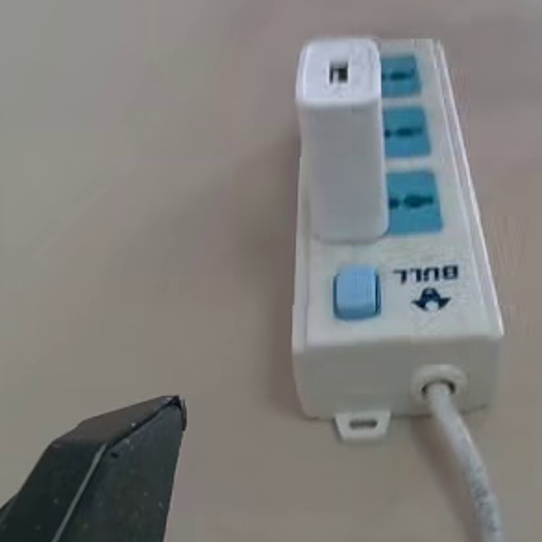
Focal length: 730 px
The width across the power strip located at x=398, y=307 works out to 55 mm.
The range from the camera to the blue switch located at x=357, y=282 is 198 mm.
